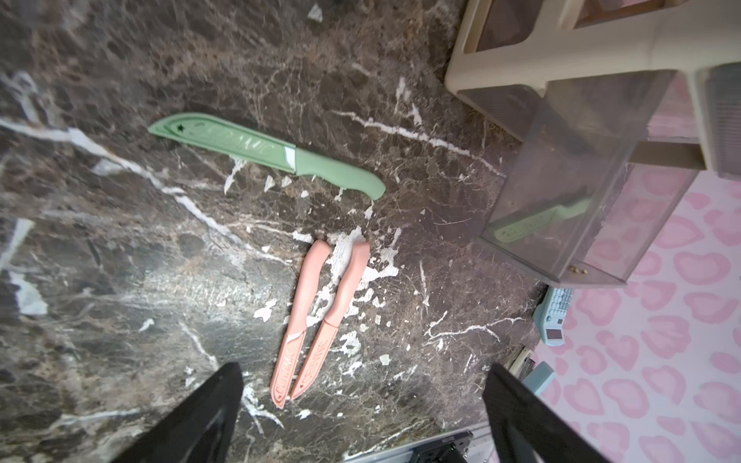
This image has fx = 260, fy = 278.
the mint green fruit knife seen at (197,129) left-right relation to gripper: left
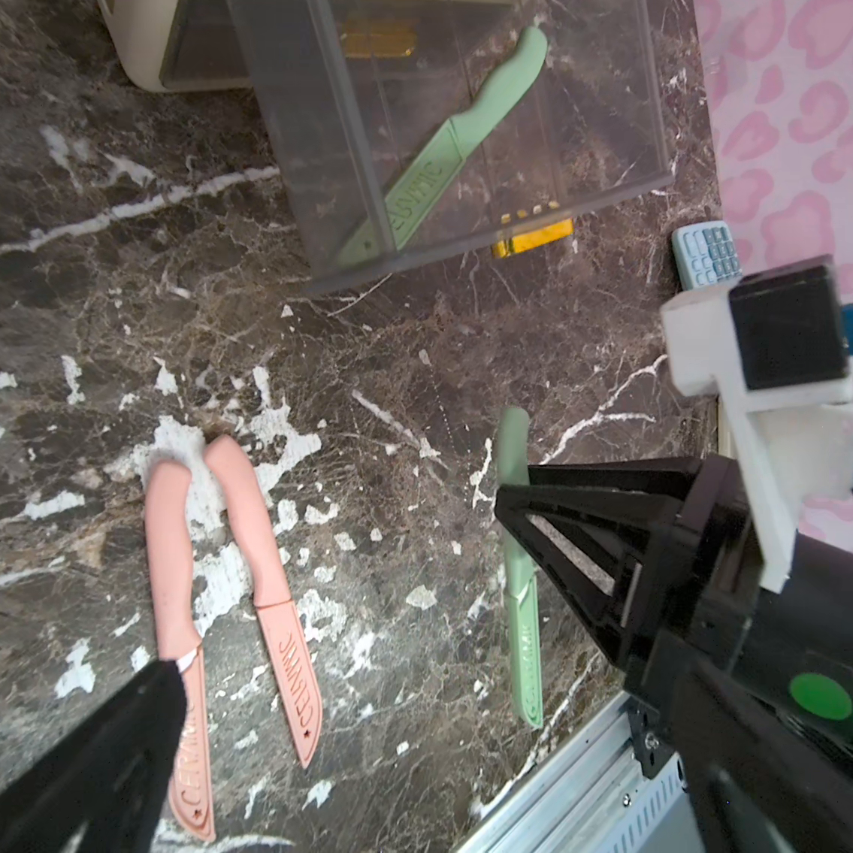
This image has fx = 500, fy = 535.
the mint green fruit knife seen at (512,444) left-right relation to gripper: right
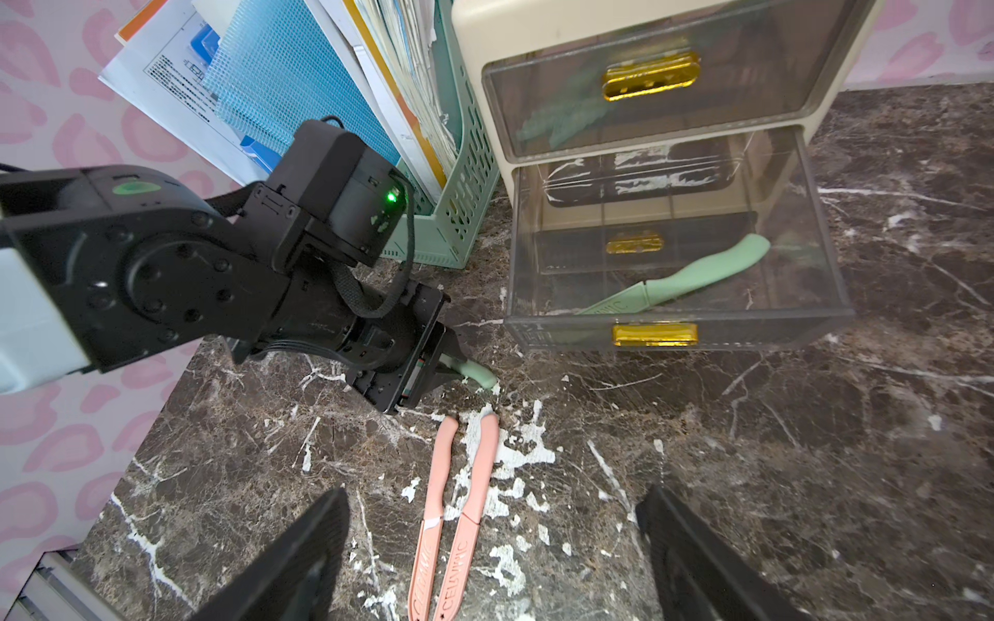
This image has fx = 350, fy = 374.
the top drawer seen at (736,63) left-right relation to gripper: right
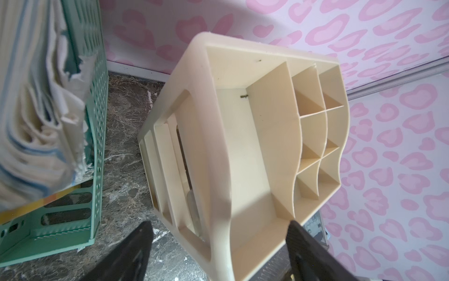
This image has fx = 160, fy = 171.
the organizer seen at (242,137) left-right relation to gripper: right
